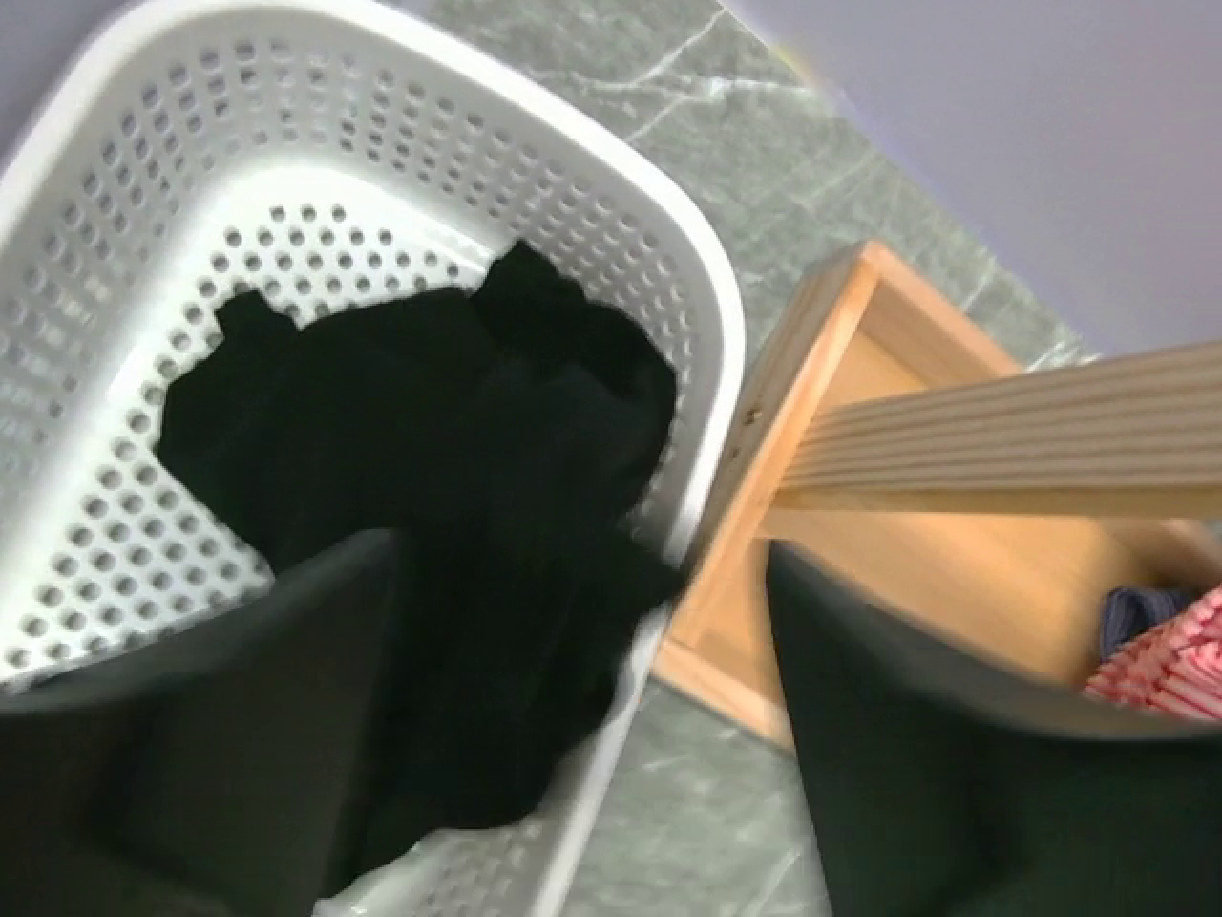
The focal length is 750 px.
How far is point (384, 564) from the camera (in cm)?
13.9
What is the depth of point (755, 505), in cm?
33.3
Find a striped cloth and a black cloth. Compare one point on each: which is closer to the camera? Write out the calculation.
Striped cloth: at (1169, 669), depth ≈ 39.0 cm
Black cloth: at (489, 421), depth ≈ 26.9 cm
Depths: 26.9 < 39.0
Closer to the camera: black cloth
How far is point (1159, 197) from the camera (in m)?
0.388
